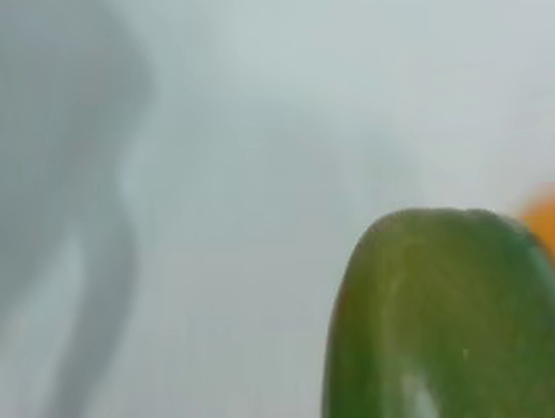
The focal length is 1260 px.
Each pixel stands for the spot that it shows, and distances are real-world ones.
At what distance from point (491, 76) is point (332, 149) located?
0.043 meters

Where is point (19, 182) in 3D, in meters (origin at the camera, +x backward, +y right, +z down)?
(-0.326, -0.067, -0.007)

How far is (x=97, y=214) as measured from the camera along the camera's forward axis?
12.60 inches

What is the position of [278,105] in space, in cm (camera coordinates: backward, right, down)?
(-32.4, 0.0, -2.7)

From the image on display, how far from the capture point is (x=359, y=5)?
1.088 feet

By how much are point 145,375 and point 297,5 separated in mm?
105

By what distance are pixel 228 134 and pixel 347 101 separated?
31mm

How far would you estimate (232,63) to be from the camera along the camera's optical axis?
1.082 feet

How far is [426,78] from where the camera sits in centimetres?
32.2

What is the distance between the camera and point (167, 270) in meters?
0.313

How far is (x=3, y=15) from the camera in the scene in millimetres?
344

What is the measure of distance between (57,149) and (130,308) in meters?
0.048

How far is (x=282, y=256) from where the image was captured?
310 millimetres

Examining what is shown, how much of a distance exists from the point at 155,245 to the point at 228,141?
33 mm

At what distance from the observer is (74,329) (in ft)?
1.019

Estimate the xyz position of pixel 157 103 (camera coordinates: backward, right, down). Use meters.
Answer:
(-0.329, -0.031, -0.028)

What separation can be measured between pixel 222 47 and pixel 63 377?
9.5 centimetres

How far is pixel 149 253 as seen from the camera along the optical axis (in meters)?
0.315
